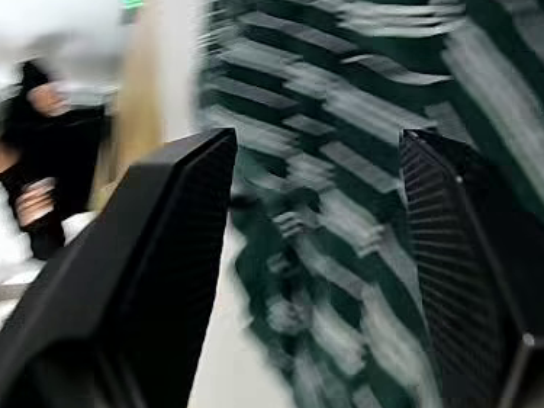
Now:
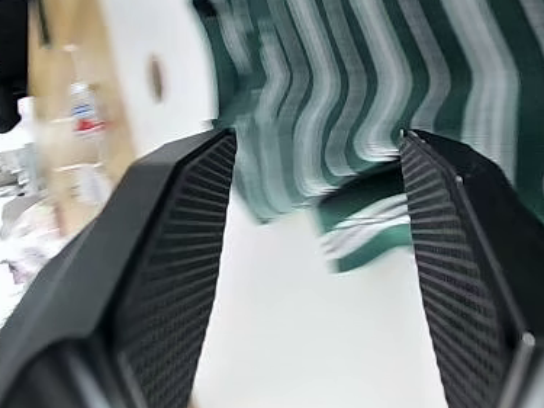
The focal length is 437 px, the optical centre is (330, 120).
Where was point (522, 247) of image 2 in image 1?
on the gripper
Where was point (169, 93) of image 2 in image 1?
hidden
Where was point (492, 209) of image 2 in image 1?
on the gripper
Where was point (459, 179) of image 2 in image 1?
on the gripper
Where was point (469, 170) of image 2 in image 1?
on the gripper
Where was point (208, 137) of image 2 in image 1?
on the gripper
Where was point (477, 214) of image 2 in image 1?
on the gripper
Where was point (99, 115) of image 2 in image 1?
hidden
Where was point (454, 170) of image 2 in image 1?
on the gripper
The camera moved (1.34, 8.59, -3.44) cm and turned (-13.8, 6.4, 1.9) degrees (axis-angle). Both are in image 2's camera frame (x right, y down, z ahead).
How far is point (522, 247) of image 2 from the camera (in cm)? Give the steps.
Match in image 1: it moves with the camera, so can't triangulate
Depth by eye ≈ 5.8 cm
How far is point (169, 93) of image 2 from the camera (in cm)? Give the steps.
Match in image 1: hidden, so can't triangulate
Depth by eye ≈ 38.0 cm
